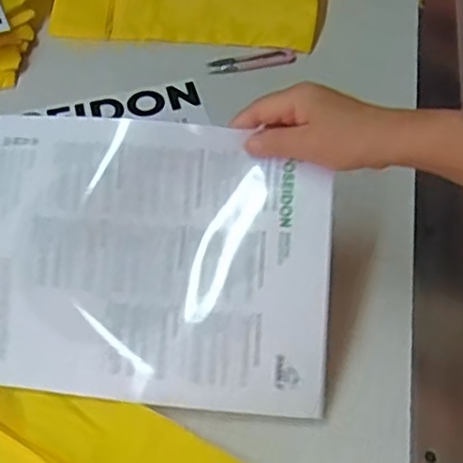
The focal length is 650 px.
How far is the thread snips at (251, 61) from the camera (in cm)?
75.6
